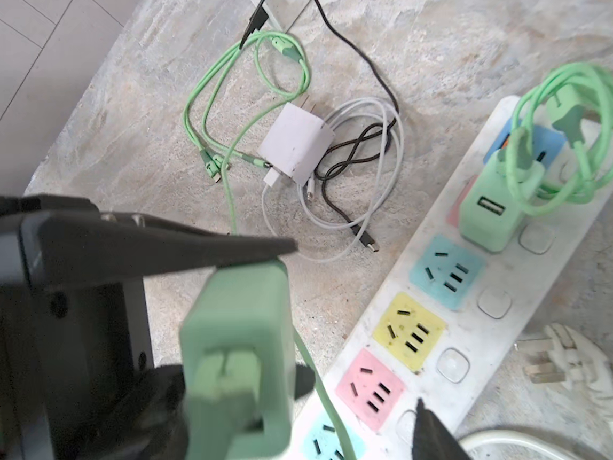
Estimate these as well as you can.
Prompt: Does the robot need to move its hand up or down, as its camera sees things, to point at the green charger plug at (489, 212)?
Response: Up.

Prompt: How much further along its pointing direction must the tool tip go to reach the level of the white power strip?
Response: 11.2 cm.

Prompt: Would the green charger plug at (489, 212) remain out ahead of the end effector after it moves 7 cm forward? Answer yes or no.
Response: Yes.

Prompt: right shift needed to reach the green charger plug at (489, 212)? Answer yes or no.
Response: Yes.

